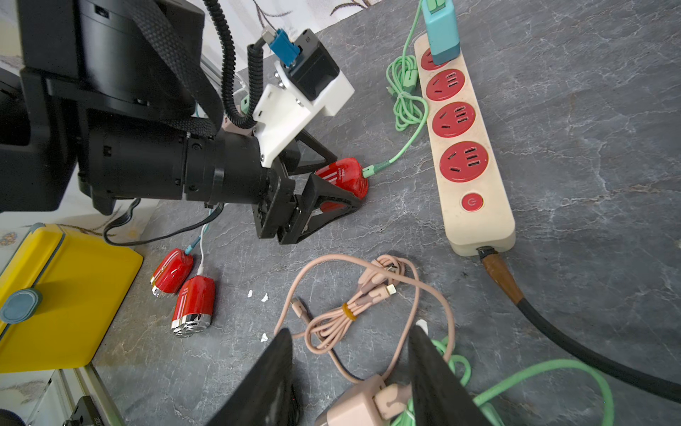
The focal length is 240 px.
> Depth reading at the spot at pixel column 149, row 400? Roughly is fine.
0.33 metres
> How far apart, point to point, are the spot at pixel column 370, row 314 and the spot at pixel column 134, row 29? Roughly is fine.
0.24 metres
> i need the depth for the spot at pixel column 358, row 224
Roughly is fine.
0.26 metres
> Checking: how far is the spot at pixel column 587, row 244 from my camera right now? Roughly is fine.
0.16 metres
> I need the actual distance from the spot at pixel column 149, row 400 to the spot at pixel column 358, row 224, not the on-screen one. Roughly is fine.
0.38 metres
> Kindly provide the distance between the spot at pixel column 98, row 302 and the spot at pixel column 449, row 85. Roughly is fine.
0.68 metres
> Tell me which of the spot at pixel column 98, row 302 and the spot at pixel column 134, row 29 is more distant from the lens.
the spot at pixel column 98, row 302
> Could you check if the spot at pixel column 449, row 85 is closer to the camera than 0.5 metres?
yes
